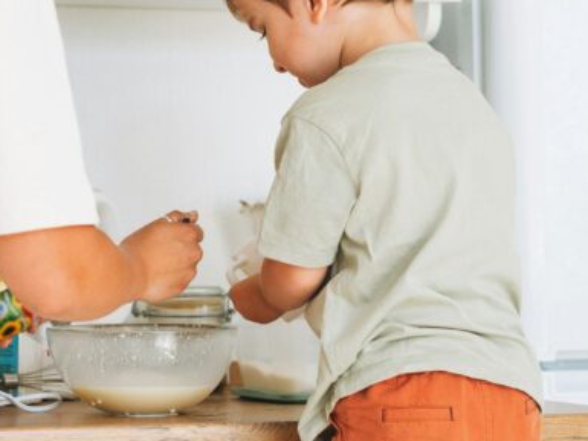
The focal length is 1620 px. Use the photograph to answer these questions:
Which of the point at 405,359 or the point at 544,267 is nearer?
the point at 405,359

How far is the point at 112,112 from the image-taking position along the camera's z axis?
2.22 meters

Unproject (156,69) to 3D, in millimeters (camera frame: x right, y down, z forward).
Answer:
(-190, -210, 2239)

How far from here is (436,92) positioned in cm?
161

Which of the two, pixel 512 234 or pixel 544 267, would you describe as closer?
pixel 512 234

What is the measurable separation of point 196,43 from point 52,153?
3.70 feet

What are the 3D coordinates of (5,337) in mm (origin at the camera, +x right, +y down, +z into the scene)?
(-314, 129, 1752)

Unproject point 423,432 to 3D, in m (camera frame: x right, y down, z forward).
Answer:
(0.12, 0.20, 1.55)

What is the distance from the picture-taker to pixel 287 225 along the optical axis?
160 cm

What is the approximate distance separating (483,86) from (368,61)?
623 mm

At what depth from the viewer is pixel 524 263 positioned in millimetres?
2155

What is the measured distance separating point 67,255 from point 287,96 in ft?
3.74

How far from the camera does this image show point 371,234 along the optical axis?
1.58 m

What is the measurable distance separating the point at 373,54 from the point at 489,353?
315 mm

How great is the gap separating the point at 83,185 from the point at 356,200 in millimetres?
457

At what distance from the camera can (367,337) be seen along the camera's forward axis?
1563 mm

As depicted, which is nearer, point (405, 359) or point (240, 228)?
point (405, 359)

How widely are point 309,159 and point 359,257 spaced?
106 mm

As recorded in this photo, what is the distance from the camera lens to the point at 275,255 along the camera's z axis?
160cm

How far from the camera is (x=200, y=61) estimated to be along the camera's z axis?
2.26 meters

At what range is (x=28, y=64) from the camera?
1134 millimetres
